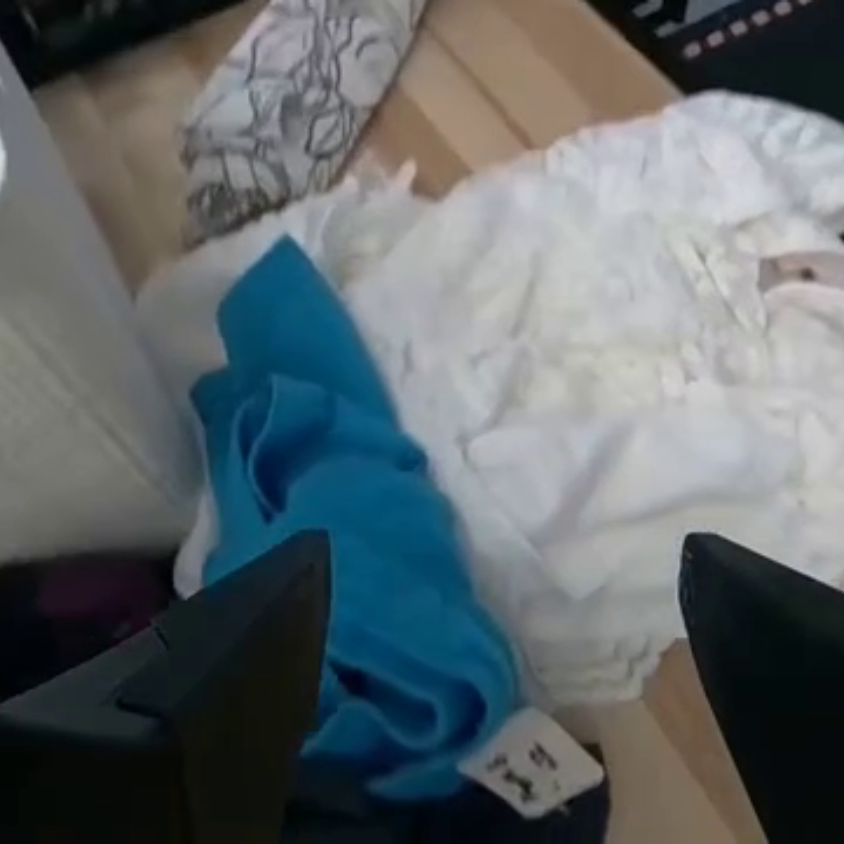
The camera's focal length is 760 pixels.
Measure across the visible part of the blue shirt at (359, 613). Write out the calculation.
True size: about 18.8 cm
Edge pixels: (227, 360), (454, 792)
Apparent size = sqrt((454 - 227)^2 + (792 - 360)^2) = 488 px
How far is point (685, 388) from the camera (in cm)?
35.1
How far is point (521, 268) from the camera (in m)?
0.394
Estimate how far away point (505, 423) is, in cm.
34.1
